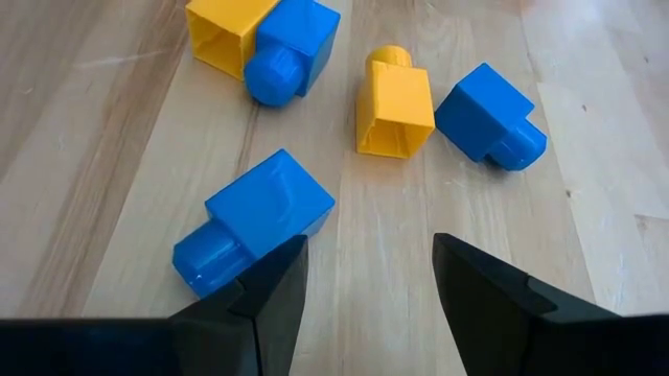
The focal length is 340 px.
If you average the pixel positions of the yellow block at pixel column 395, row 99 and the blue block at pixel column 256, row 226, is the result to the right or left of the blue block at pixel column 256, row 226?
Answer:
Right
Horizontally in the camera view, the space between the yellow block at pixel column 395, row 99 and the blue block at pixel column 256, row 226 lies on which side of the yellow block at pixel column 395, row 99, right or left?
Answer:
Left
